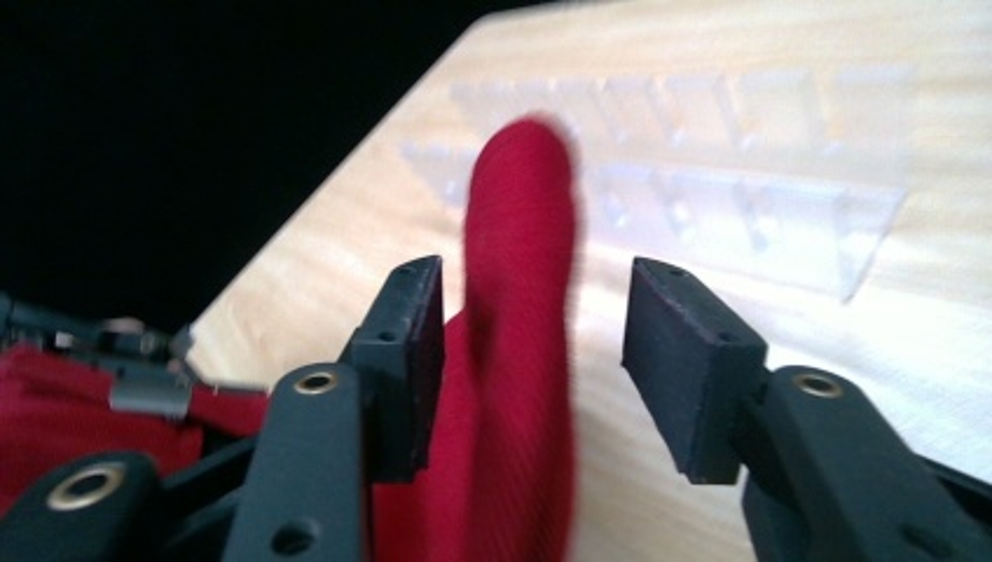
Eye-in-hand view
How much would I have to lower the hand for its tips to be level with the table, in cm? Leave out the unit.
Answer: 14
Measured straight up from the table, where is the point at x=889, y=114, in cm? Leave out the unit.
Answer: 5
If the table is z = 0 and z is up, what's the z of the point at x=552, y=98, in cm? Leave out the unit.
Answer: 6
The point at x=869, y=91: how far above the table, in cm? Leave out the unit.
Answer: 6
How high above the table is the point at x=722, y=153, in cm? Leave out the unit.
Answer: 2
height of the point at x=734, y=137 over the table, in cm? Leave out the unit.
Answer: 3
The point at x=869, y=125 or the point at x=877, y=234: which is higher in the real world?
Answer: point at x=869, y=125
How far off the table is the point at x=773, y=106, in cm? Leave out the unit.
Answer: 5
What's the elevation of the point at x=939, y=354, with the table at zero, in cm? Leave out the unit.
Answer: 0
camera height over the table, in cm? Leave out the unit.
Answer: 22
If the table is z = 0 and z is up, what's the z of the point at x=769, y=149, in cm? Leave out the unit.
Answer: 2
